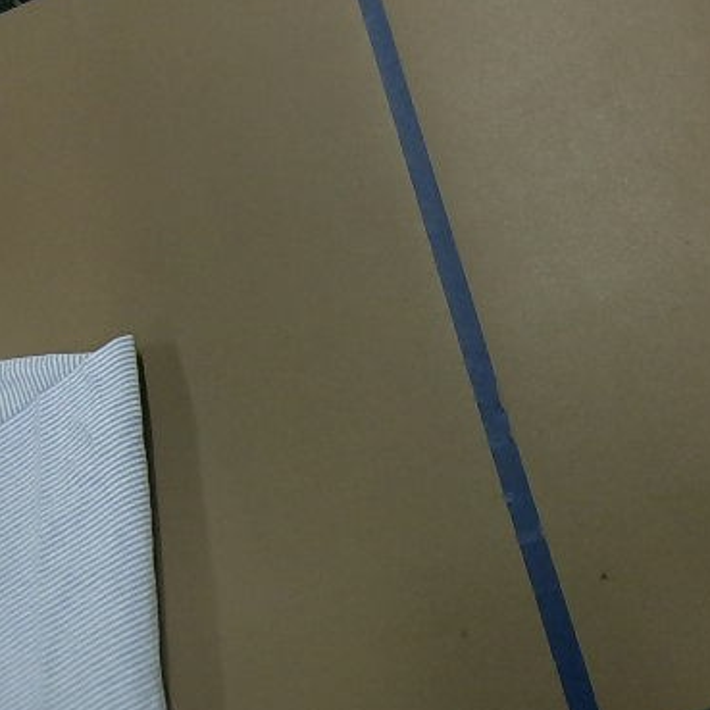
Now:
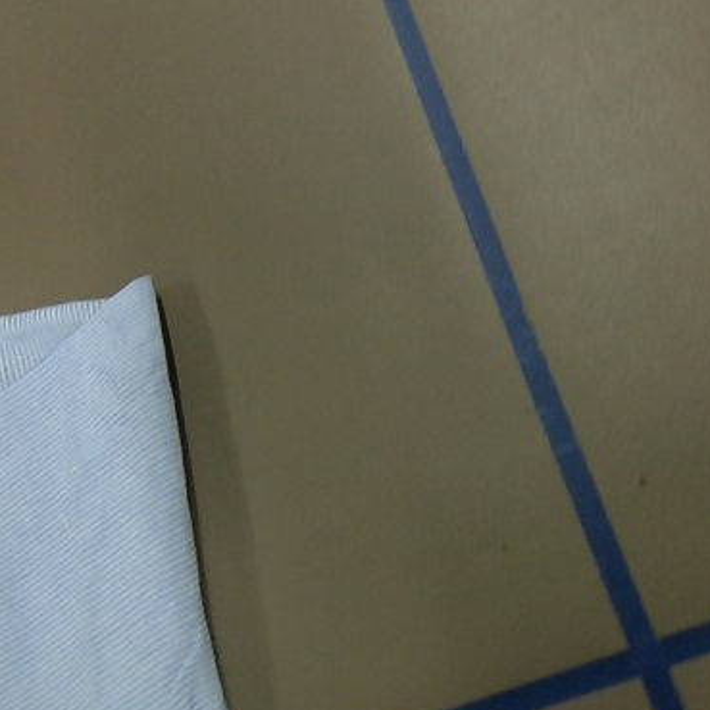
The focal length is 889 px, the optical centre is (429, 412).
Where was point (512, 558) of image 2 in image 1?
[472, 646]
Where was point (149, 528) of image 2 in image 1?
[111, 591]
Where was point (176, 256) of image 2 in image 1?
[157, 315]
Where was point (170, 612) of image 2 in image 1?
[126, 680]
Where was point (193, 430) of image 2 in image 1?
[163, 492]
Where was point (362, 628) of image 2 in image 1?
[318, 706]
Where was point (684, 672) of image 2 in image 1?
out of view
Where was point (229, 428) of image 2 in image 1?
[199, 492]
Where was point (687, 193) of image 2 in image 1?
[666, 288]
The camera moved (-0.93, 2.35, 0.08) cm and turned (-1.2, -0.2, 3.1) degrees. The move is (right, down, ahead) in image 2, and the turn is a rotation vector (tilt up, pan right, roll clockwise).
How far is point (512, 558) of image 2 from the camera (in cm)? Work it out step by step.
Match in image 1: (472, 646)
Lens distortion: small
With the camera's turn undone = (472, 646) rotated by (1.2, 0.2, -3.1) degrees = (487, 624)
Disparity in y = 624 − 558 = 66 px
Pixels from centre = 624 − 412 = 212 px
Depth = (focal length × move down − pixels from centre × move ahead) ÷ disparity = (889 × 2.35 − 212 × 0.08) ÷ 66 = (2089.15 − 16.96) ÷ 66 = 2072.19 ÷ 66 = 31.4 cm
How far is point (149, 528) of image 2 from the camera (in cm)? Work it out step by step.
Match in image 1: (111, 591)
Lens distortion: small
With the camera's turn undone = (111, 591) rotated by (1.2, 0.2, -3.1) degrees = (125, 588)
Disparity in y = 588 − 528 = 60 px
Pixels from centre = 588 − 412 = 176 px
Depth = (focal length × move down − pixels from centre × move ahead) ÷ disparity = (889 × 2.35 − 176 × 0.08) ÷ 60 = (2089.15 − 14.08) ÷ 60 = 2075.07 ÷ 60 = 34.6 cm
